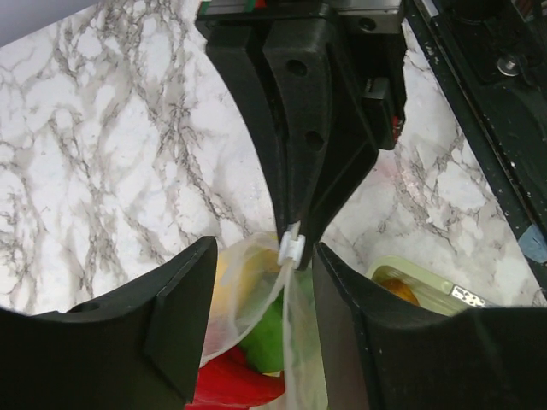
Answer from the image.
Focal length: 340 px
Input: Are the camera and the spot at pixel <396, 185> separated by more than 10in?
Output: Yes.
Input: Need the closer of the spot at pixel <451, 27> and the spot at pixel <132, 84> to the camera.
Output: The spot at pixel <451, 27>.
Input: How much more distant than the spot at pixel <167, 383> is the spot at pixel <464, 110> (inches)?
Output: 11.9in.
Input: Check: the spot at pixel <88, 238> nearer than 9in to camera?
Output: No.
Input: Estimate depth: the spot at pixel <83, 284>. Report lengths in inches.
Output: 17.0in.
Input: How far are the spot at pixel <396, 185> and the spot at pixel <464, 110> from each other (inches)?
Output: 4.8in.
